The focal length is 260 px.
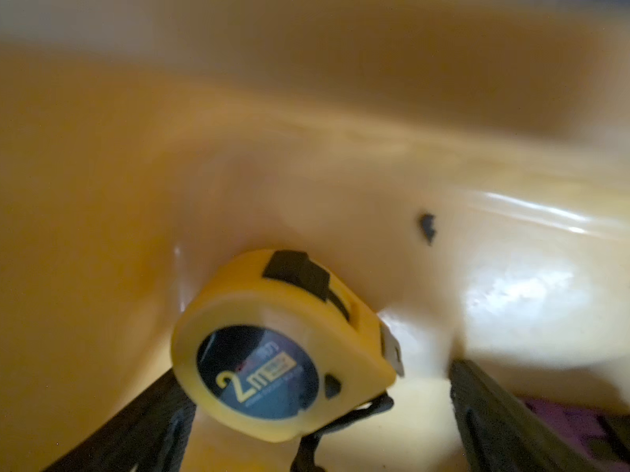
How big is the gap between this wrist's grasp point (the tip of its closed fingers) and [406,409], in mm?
43

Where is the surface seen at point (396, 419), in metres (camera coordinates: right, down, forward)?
(0.035, 0.073, 0.113)

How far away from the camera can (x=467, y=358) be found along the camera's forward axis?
9.7 cm

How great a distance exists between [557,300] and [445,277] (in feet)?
0.116

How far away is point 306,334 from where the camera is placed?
2.73 inches

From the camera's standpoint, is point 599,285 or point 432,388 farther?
point 432,388

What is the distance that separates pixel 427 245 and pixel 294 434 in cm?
6.9

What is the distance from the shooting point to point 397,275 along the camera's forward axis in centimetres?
8.9

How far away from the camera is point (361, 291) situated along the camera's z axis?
9.3 centimetres

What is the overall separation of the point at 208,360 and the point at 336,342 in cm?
3.7

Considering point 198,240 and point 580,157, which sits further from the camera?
point 198,240

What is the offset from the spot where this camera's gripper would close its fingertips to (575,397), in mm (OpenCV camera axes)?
(94, 7, 0)

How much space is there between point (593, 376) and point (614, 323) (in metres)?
0.022

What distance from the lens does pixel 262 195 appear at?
85 millimetres

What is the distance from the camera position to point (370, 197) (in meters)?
0.080

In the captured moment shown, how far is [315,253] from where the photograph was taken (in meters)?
0.090

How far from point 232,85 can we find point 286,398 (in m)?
0.085

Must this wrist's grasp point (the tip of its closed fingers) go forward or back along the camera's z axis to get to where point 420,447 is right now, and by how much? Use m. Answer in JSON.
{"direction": "forward", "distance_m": 0.021}

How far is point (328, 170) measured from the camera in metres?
0.079

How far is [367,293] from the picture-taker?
9.3 cm

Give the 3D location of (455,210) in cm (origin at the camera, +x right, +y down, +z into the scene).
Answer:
(4.2, -0.7, 7.8)

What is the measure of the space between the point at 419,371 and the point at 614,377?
0.213ft

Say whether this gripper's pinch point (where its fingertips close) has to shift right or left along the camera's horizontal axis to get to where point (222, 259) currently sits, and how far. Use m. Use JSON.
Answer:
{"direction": "left", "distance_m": 0.034}

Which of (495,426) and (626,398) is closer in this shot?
(495,426)

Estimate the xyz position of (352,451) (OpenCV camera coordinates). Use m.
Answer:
(0.017, 0.093, 0.124)
